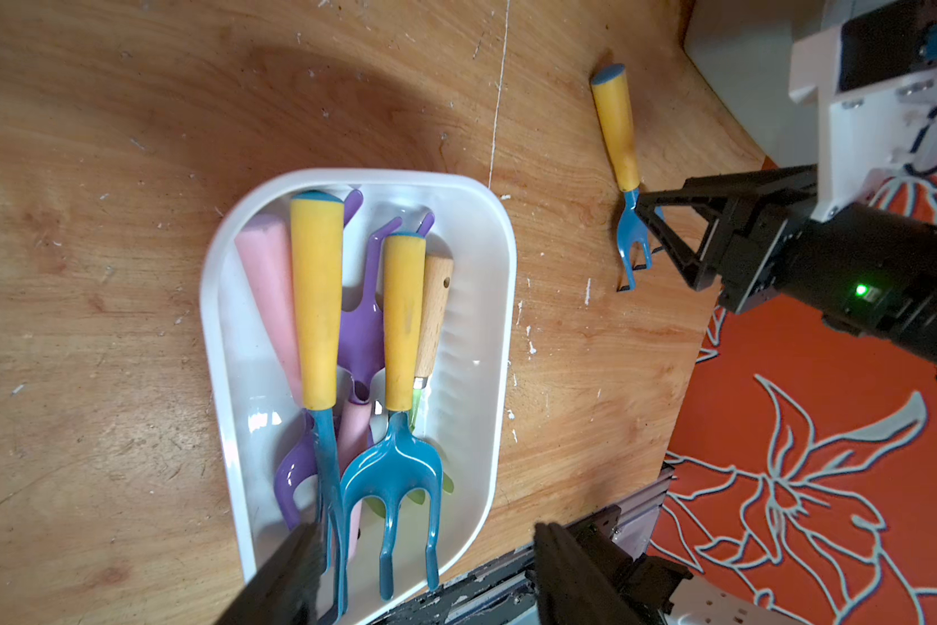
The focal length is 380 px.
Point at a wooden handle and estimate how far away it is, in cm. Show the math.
Location: (437, 265)
Edge pixels: (427, 377), (439, 256)
Size in the image = √((439 - 427)² + (377 - 256)²) = 122 px
True size ≈ 7.8 cm
Depth = focal length · true size / size in the image = 380 · 7.8 / 122 = 24.3 cm
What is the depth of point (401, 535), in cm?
27.2
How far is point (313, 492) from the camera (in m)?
0.258
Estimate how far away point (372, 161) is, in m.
0.225
